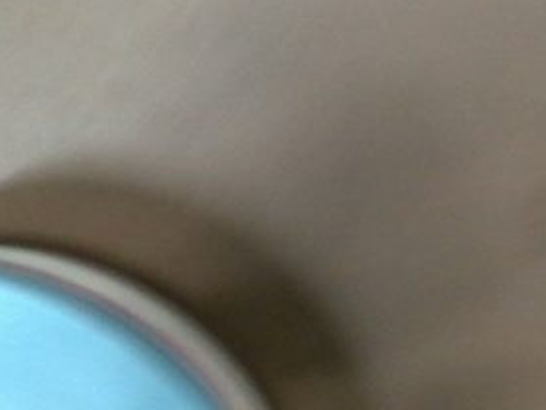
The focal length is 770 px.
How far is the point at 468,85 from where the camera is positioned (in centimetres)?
22.1

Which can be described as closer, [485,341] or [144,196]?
[485,341]

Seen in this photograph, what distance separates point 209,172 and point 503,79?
100 millimetres

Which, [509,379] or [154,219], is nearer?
[509,379]

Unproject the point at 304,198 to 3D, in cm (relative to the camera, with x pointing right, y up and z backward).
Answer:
(1.1, 0.2, -25.3)

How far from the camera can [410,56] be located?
0.224 meters

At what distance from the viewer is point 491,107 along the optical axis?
22.1 centimetres

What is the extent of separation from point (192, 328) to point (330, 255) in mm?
59

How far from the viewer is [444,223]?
0.786 ft

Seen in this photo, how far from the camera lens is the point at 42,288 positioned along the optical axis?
268mm

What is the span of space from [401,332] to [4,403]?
0.493 feet

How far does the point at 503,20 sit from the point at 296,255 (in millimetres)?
101

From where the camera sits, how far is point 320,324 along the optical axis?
268mm

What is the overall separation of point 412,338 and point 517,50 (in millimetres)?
103

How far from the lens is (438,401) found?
0.266 m

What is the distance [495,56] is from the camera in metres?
0.216

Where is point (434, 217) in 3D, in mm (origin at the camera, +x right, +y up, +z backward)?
(51, -4, -240)

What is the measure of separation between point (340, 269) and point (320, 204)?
2.4 cm

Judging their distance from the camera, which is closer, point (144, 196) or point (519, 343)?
point (519, 343)

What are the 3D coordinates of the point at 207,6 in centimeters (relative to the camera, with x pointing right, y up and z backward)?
(-1.8, 5.7, -24.0)

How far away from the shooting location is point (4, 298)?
276 mm

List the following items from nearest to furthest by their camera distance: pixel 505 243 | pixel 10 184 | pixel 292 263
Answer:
pixel 505 243
pixel 292 263
pixel 10 184

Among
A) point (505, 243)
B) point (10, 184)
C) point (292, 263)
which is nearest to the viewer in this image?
point (505, 243)
